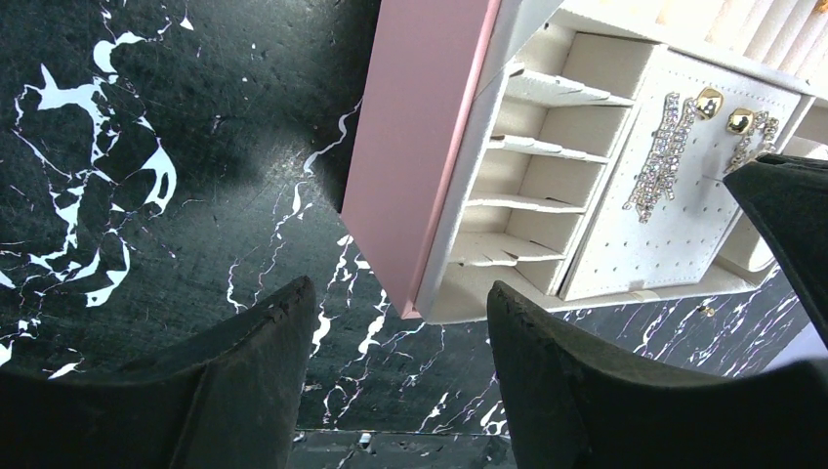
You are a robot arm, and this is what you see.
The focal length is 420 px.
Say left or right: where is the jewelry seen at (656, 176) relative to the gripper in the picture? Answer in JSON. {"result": "right"}
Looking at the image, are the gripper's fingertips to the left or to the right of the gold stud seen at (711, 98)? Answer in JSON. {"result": "left"}
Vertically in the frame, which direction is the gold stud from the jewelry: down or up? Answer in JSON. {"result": "up"}
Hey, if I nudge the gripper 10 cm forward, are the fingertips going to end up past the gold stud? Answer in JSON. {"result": true}
